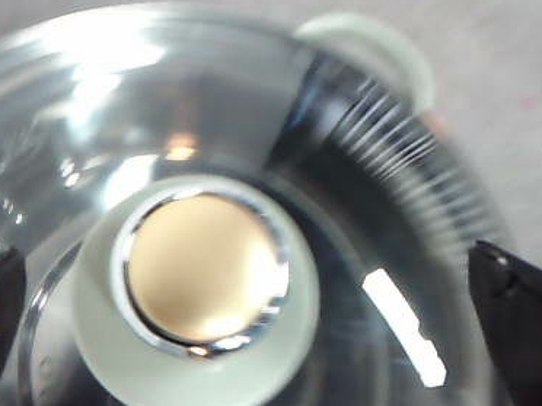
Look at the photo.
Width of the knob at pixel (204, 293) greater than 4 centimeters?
Yep
